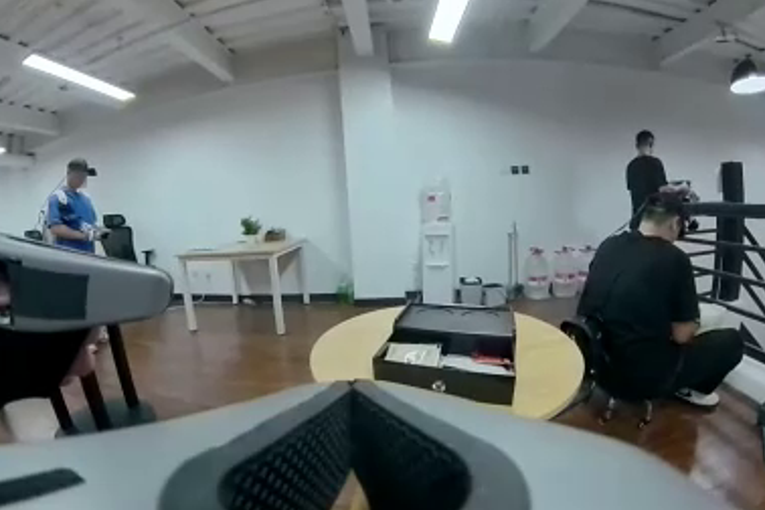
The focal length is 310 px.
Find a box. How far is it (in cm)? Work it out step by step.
Pixel: (460, 328)
Edges: (387, 341), (514, 359)
Size in the image = √((514 − 387)² + (359 − 341)²) = 128 px
True size ≈ 24.5 cm
Distance = focal length × true size / size in the image = 310 × 24.5 / 128 = 59.3 cm
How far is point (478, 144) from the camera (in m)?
3.002
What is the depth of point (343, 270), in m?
3.356
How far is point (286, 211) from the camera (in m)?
3.379
